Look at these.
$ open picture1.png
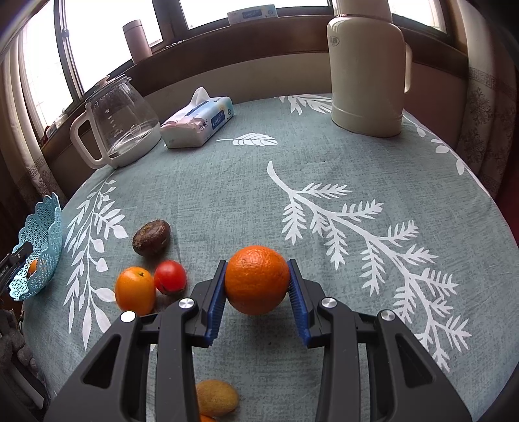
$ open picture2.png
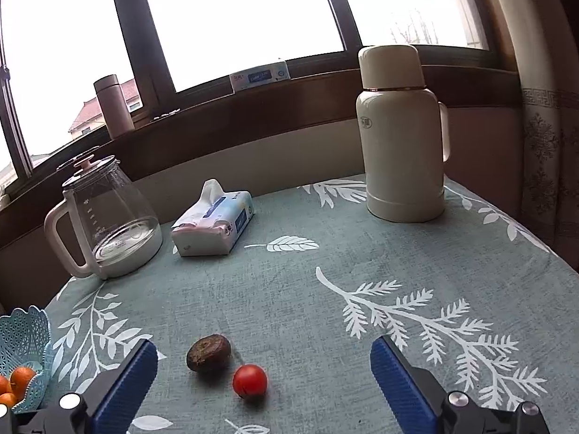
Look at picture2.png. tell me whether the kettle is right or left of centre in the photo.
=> Left
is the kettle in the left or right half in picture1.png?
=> Left
